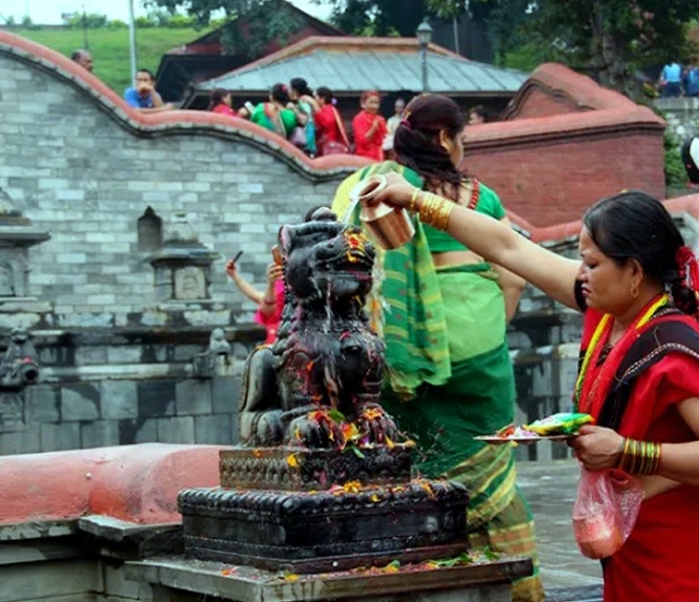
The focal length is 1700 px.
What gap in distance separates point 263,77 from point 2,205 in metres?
15.0

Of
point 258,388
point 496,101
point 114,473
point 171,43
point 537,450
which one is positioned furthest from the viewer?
point 171,43

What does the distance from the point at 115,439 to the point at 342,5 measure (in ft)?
92.4

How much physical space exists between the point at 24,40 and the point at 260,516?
61.0 feet

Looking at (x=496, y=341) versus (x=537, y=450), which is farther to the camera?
(x=537, y=450)

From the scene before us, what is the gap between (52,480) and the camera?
5305mm

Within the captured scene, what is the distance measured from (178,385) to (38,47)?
23.6 ft

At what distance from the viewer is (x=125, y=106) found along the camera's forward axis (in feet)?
72.8

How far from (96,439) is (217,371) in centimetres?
132

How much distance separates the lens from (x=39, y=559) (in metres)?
5.15

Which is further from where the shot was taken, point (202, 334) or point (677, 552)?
point (202, 334)

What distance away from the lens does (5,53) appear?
2170cm

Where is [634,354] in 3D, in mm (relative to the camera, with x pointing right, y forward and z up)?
(640, 3830, -120)

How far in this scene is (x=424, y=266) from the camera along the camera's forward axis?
5.21 metres

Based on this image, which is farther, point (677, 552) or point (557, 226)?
point (557, 226)

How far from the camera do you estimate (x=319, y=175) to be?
886 inches

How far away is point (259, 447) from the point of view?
429cm

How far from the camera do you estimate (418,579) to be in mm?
4008

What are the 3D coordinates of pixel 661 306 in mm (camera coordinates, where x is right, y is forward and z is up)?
(715, 3906, -12)

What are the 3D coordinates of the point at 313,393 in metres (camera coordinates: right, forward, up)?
(-0.09, 4.23, -0.23)

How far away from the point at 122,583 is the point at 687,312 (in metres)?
1.97

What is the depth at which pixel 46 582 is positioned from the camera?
518 centimetres

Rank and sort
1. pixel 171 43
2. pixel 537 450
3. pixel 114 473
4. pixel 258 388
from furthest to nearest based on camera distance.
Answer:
pixel 171 43, pixel 537 450, pixel 114 473, pixel 258 388
